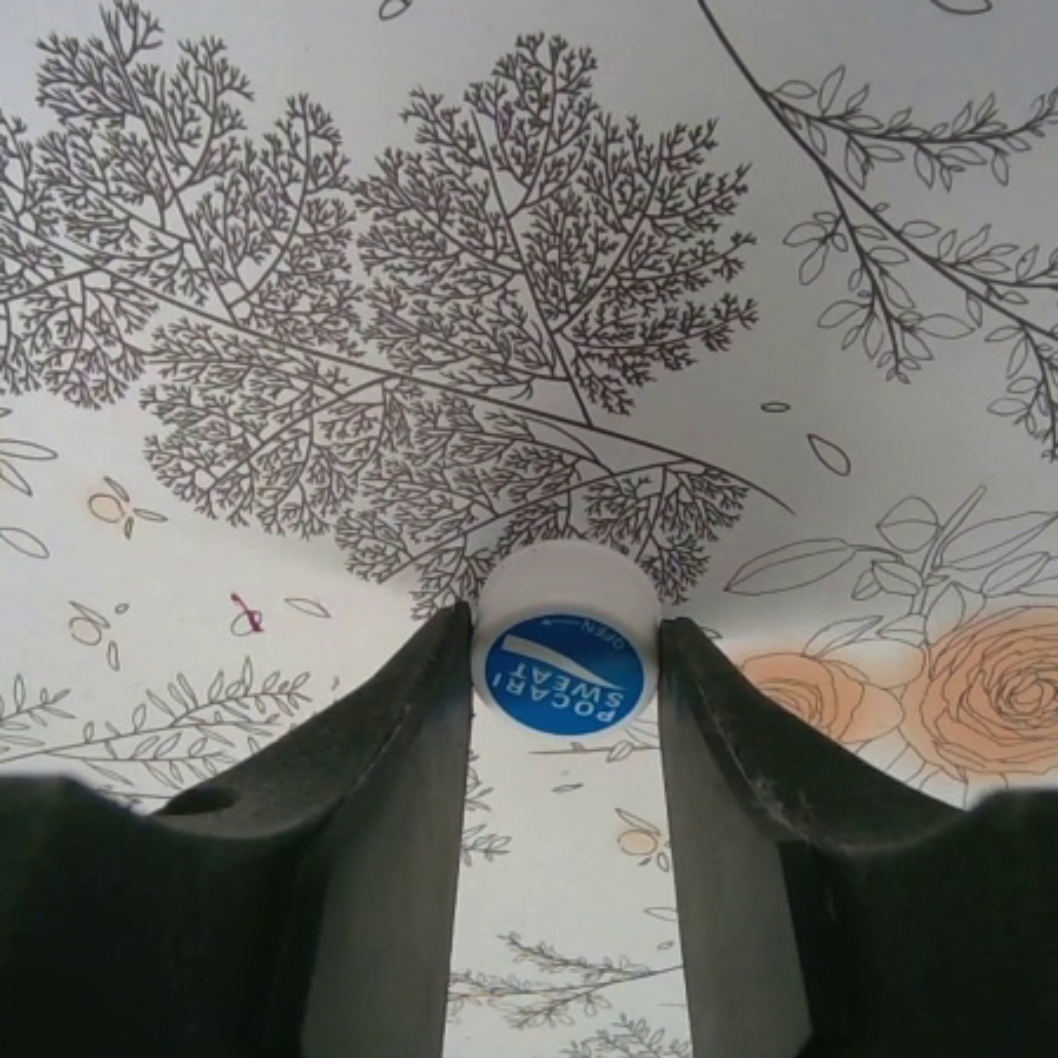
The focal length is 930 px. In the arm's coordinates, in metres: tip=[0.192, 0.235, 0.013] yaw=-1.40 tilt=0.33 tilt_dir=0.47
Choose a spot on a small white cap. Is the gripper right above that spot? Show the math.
Small white cap: at (569, 611)
Going straight down, the gripper lands at: (566, 631)
Error right in the image ≈ 0.001 m
Error up in the image ≈ 0.012 m
Image right, in the arm's axes = (cos(yaw), sin(yaw)) = (cos(-1.40), sin(-1.40)) = (0.170, -0.985)
Image up, in the arm's axes = (-sin(yaw), cos(yaw)) = (0.985, 0.170)
Move = error right * image right + error up * image up = 0.001 * (0.170, -0.985) + 0.012 * (0.985, 0.170) = (0.012, 0.001) m
Target = tip + move = (0.192, 0.235) + (0.012, 0.001) = (0.204, 0.236) m
Length of the move = sqrt(0.012^2 + 0.001^2) = 0.012 m
Lined up (within 0.02 m)? 0.012 < 0.02, so yes
